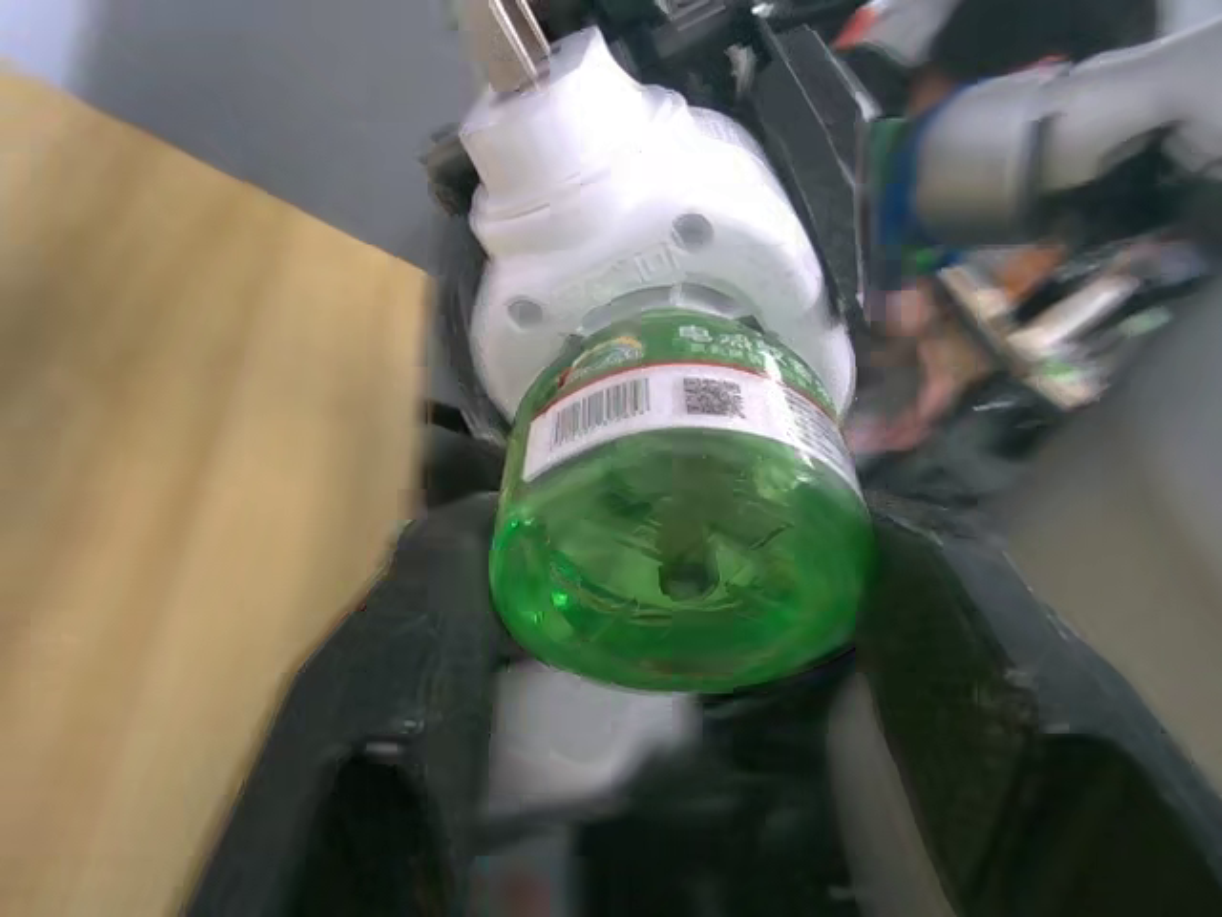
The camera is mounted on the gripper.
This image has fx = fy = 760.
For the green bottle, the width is 4.1 cm.
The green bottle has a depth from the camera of 8.2 cm.
